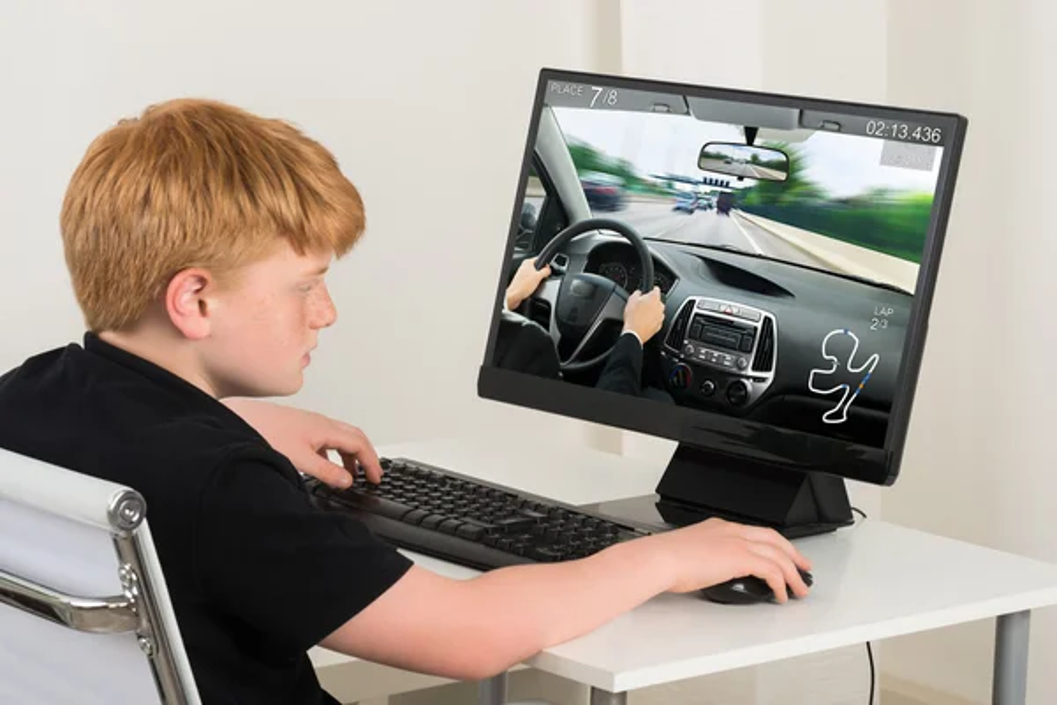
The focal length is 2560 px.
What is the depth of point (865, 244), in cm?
224.5
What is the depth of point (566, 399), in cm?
244.0
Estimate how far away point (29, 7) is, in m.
3.084
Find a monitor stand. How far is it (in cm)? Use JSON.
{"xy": [737, 496], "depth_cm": 232.6}
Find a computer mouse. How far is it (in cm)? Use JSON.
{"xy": [747, 591], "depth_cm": 207.4}
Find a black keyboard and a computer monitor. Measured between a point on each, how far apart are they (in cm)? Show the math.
Black keyboard: at (469, 519), depth ≈ 222.4 cm
Computer monitor: at (731, 284), depth ≈ 232.6 cm
Offset in the image plane ≈ 31.4 cm
Depth offset = 232.6 - 222.4 = 10.2 cm
Total distance = √(offset in the image plane² + depth offset²) = √(31.4² + 10.2²) = 33.0 cm
